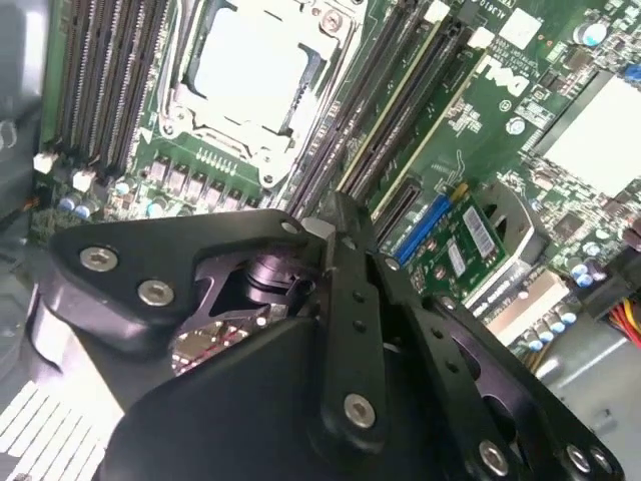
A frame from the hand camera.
[request] Depth reading at the silver processor near x=251, y=60, in meters? Just the number.
[reply] 0.175
[request] Determine whether the surface at x=575, y=351 is positioned at a distance of less than 0.2 meters from the camera.
[reply] No.
[request] Tell me how far into the scene the surface at x=374, y=170 sits, measured from the camera. Use meters. Just the number.
[reply] 0.203
[request] Is the surface at x=83, y=439 more remote from the camera than the surface at x=86, y=318?
[reply] Yes.
[request] Which of these two is further from the camera: the surface at x=398, y=318, the surface at x=59, y=182?
[reply] surface at x=59, y=182
[request] What distance is the surface at x=421, y=160 from the camera at, in meters? Just the number.
[reply] 0.201
[request] Please give distance of the silver processor near x=251, y=60 from the surface at x=575, y=351. Use meters. Just the number.
[reply] 0.246
